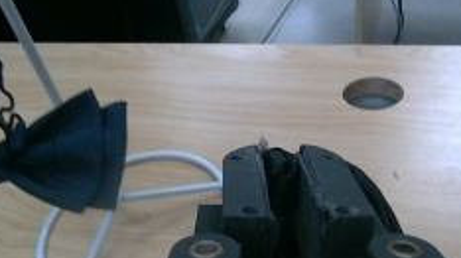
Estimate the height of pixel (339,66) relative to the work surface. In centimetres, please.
0.0 cm

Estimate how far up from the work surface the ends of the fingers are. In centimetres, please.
13.0 cm

